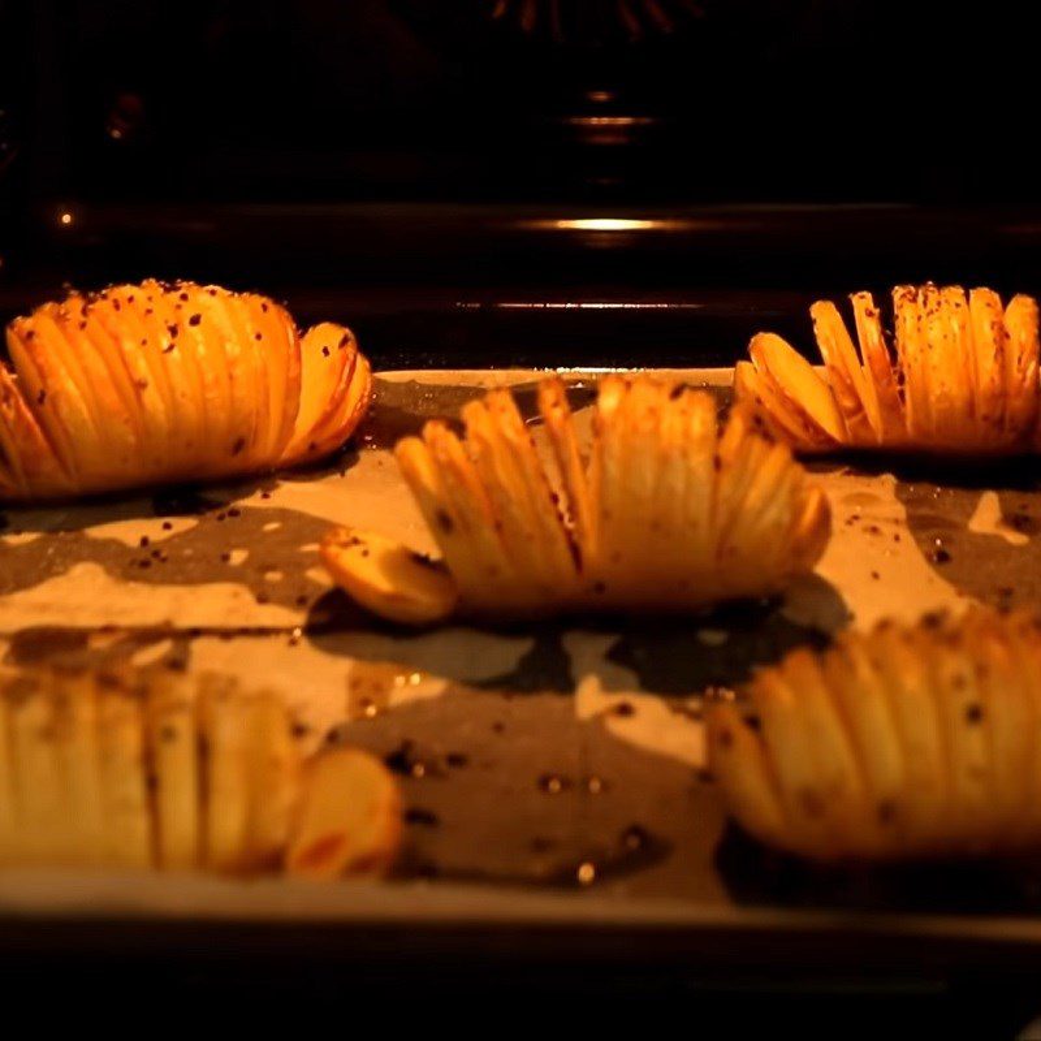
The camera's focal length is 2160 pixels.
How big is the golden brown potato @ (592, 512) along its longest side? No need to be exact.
~110 mm
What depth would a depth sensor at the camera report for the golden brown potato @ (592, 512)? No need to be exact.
~480 mm
